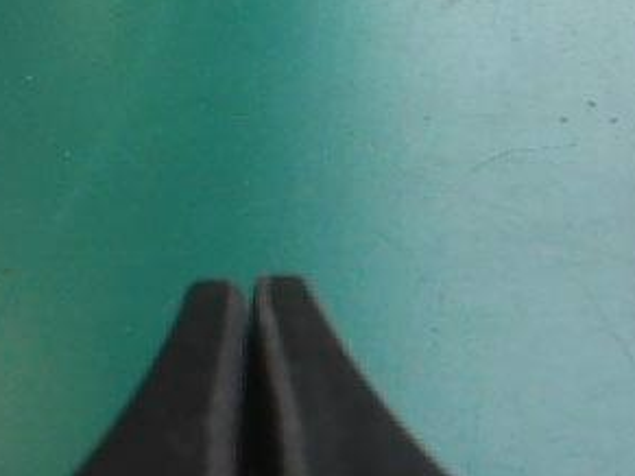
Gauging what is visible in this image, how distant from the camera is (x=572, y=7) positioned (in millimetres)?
424

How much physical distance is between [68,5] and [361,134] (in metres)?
0.145

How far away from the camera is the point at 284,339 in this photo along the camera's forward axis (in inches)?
4.02

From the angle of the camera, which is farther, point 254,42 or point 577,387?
point 254,42

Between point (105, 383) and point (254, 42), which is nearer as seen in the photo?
point (105, 383)

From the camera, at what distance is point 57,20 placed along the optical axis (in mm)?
431

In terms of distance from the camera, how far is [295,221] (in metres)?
0.355

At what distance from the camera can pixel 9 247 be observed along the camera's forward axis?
35.2 centimetres

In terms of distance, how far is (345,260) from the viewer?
344 millimetres

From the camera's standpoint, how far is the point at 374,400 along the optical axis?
0.094 m

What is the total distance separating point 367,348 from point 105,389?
3.00 inches

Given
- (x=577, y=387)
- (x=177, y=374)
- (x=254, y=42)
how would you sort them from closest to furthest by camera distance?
1. (x=177, y=374)
2. (x=577, y=387)
3. (x=254, y=42)

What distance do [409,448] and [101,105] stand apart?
0.328 meters

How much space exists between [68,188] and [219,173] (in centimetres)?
5.2

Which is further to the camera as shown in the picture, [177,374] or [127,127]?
[127,127]

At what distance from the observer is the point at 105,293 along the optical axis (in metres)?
0.339

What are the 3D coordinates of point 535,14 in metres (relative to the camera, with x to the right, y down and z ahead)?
(0.086, -0.088, 0.422)

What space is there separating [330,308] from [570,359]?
69 mm

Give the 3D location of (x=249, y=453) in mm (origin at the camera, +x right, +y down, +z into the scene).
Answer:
(-6, 19, 101)

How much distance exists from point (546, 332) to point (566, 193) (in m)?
0.057

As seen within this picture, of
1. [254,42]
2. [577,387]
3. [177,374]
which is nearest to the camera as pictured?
[177,374]

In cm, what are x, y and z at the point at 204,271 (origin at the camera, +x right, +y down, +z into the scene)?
(-3.6, 1.1, 34.3)

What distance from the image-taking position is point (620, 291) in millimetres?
334
